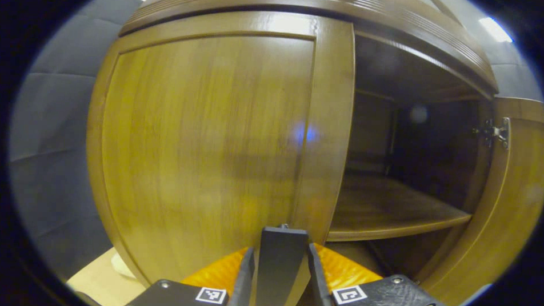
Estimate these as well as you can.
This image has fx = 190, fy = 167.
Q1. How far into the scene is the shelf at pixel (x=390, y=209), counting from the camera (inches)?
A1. Along the camera's viewing axis, the shelf at pixel (x=390, y=209) is 7.9 in out.

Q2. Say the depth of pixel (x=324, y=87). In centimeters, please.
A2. Relative to the camera, pixel (x=324, y=87) sits at a depth of 12.1 cm.

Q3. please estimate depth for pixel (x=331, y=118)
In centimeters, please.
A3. In this image, the depth of pixel (x=331, y=118) is roughly 12.4 cm.

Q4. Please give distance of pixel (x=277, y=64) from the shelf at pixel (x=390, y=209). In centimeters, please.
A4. In the real scene, pixel (x=277, y=64) and the shelf at pixel (x=390, y=209) are separated by 24.1 cm, point to point.

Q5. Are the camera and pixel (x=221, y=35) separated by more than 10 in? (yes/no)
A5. No

